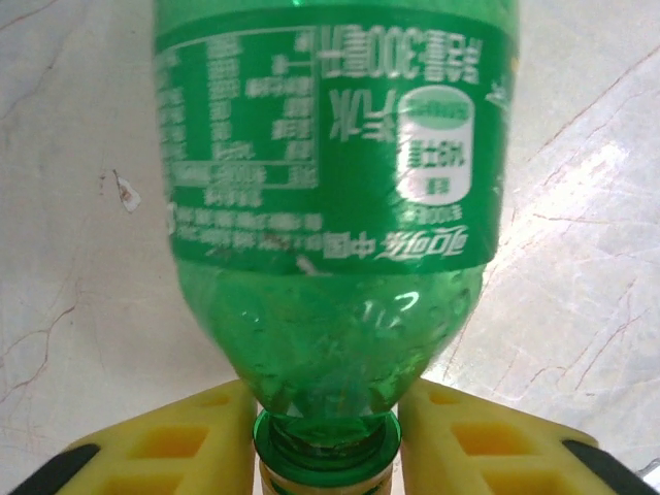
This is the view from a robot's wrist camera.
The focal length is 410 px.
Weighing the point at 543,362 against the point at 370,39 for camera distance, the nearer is the point at 370,39.
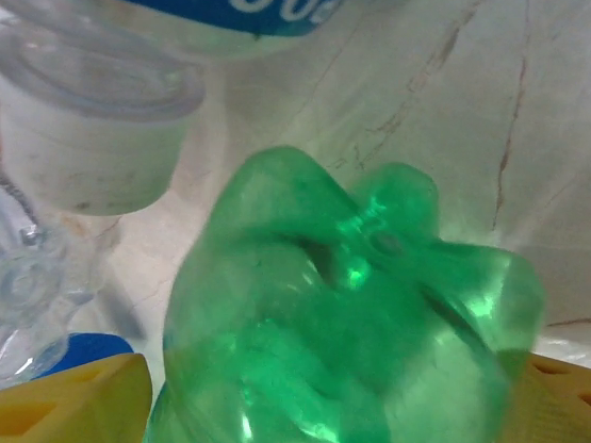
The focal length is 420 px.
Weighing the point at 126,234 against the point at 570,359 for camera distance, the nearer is the point at 570,359.
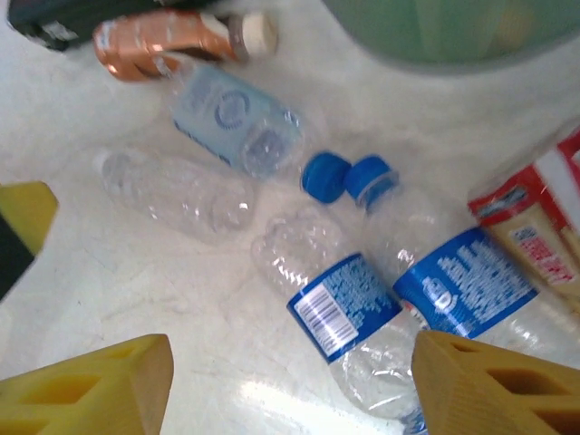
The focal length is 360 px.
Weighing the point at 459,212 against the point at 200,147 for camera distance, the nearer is the point at 459,212.
